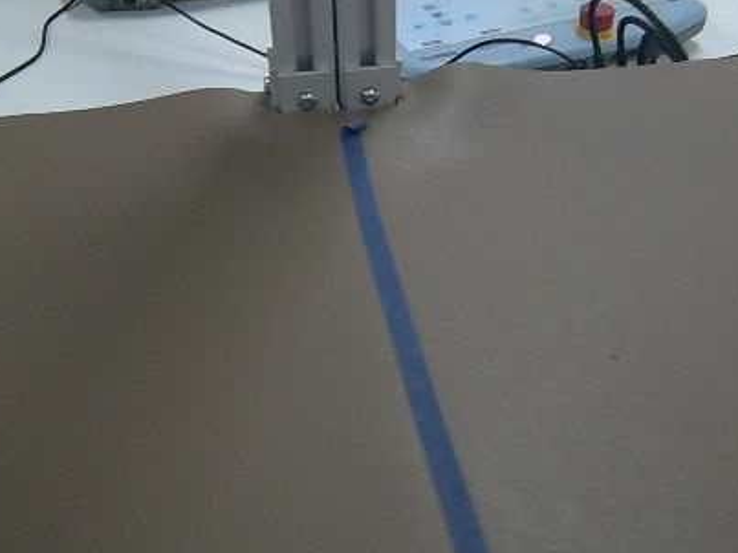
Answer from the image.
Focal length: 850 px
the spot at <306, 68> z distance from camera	41.7 cm.
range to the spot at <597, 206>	37.6 cm.
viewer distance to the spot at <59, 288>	34.1 cm.
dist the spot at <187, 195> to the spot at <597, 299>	18.5 cm.
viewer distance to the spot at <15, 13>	77.4 cm.
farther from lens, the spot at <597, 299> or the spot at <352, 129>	The spot at <352, 129>.
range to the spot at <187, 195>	38.4 cm.
